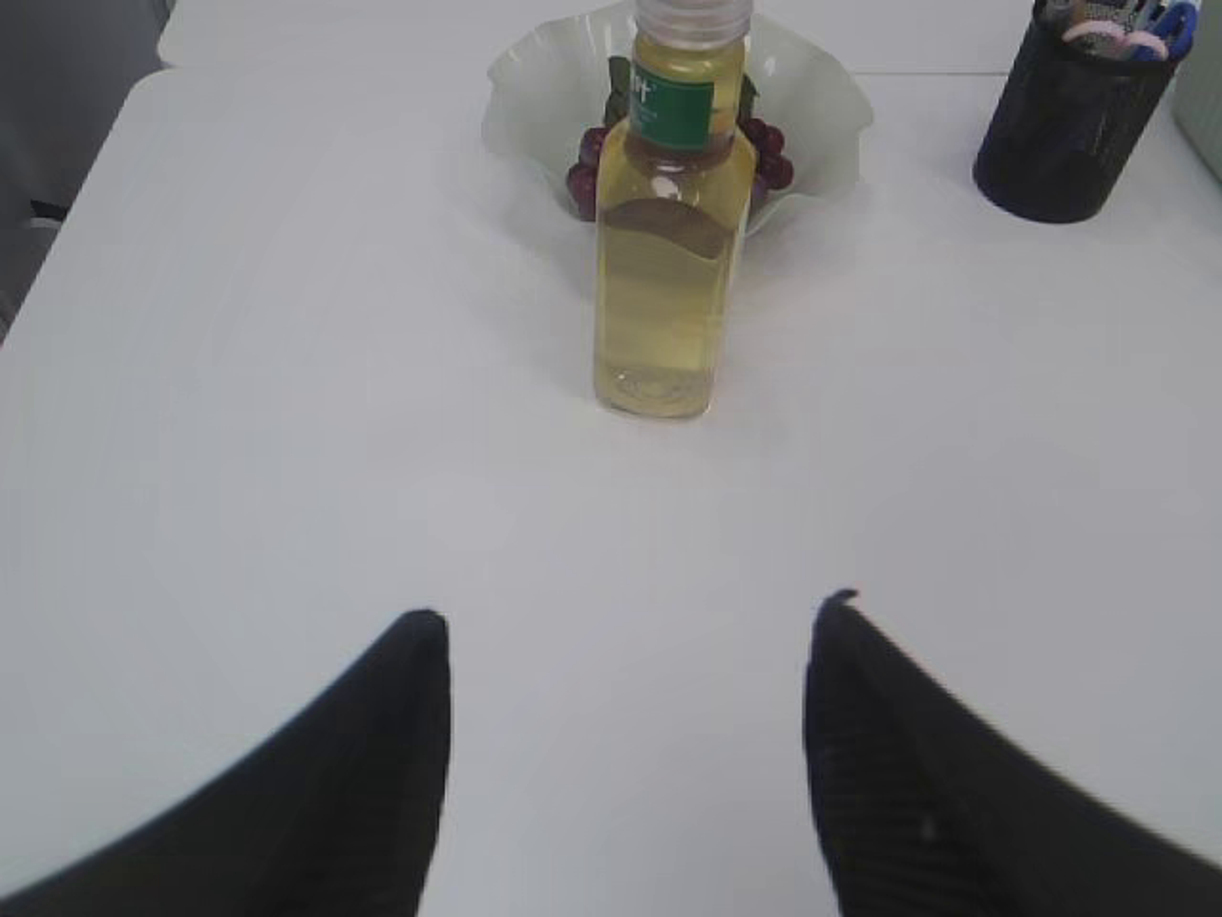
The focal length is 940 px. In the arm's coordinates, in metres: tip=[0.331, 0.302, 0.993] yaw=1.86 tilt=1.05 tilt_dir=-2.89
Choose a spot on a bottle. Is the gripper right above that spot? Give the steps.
Bottle: at (667, 249)
Going straight down, the gripper lands: below the image
Gap right in the image: about 0.027 m
Gap up in the image: about 0.235 m
Image right, in the arm's axes = (cos(yaw), sin(yaw)) = (cos(1.86), sin(1.86)) = (-0.285, 0.958)
Image up, in the arm's axes = (-sin(yaw), cos(yaw)) = (-0.958, -0.285)
Move = gap right * image right + gap up * image up = 0.027 * (-0.285, 0.958) + 0.235 * (-0.958, -0.285) = (-0.233, -0.041) m
Target = tip + move = (0.331, 0.302) + (-0.233, -0.041) = (0.098, 0.261) m
Distance to move = sqrt((-0.233)^2 + (-0.041)^2) = 0.237 m
Lined up (within 0.02 m)? 0.237 >= 0.02, so no
